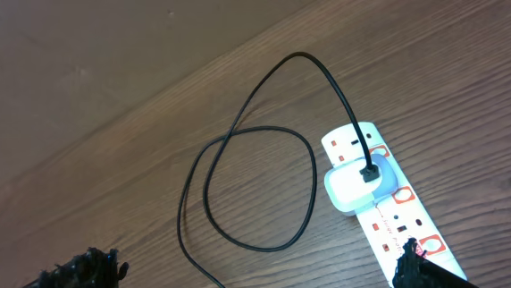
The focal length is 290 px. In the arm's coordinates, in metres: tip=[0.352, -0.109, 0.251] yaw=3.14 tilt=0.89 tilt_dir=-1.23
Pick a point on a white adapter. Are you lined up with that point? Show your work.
White adapter: at (354, 183)
Going straight down, the gripper lands at: (350, 277)
Offset right in the picture ≈ 0.020 m
Offset up in the picture ≈ 0.087 m
Picture right, in the arm's axes = (cos(yaw), sin(yaw)) = (cos(3.14), sin(3.14)) = (-1.000, 0.002)
Picture up, in the arm's axes = (-sin(yaw), cos(yaw)) = (-0.002, -1.000)
Move = offset right · picture right + offset up · picture up = 0.020 · (-1.000, 0.002) + 0.087 · (-0.002, -1.000) = (-0.020, -0.087) m
Target = tip + move = (0.352, -0.109) + (-0.020, -0.087) = (0.332, -0.196) m
Length of the move = √((-0.020)² + (-0.087)²) = 0.089 m
Lined up (within 0.02 m)? 0.089 ≥ 0.02, so no
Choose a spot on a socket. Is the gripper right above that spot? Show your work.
Socket: at (394, 210)
Going straight down, the gripper lands at: (350, 277)
Offset right in the picture ≈ 0.054 m
Offset up in the picture ≈ 0.064 m
Picture right, in the arm's axes = (cos(yaw), sin(yaw)) = (cos(3.14), sin(3.14)) = (-1.000, 0.002)
Picture up, in the arm's axes = (-sin(yaw), cos(yaw)) = (-0.002, -1.000)
Move = offset right · picture right + offset up · picture up = 0.054 · (-1.000, 0.002) + 0.064 · (-0.002, -1.000) = (-0.054, -0.064) m
Target = tip + move = (0.352, -0.109) + (-0.054, -0.064) = (0.298, -0.173) m
Length of the move = √((-0.054)² + (-0.064)²) = 0.084 m
Lined up (within 0.02 m)? 0.084 ≥ 0.02, so no
